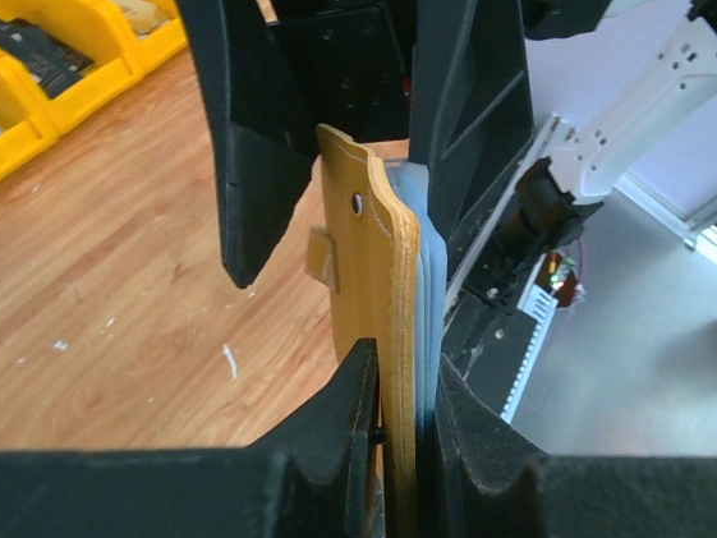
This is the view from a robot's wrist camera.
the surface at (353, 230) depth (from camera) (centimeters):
15
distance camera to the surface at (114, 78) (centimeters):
58
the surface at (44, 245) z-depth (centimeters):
51
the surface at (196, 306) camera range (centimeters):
53
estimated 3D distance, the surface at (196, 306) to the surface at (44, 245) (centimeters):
14
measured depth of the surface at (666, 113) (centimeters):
46
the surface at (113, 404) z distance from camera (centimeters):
47
